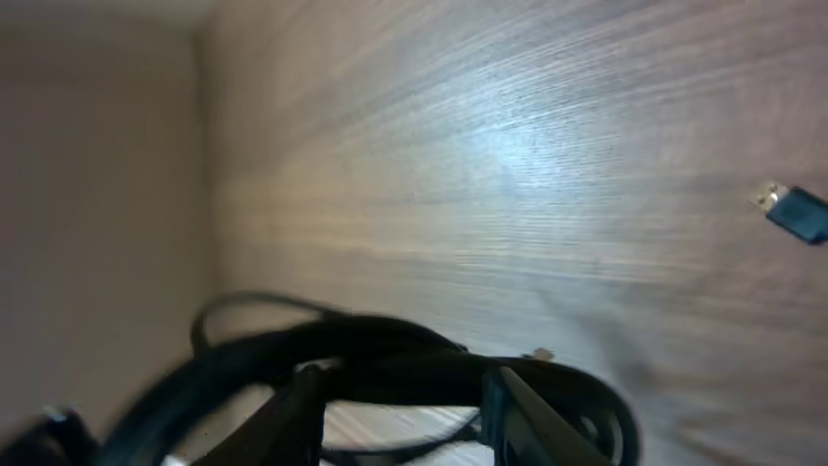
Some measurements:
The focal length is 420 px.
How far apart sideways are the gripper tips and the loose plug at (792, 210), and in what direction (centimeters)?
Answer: right: 17.5 cm
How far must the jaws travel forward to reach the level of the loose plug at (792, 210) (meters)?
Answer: approximately 0.107 m
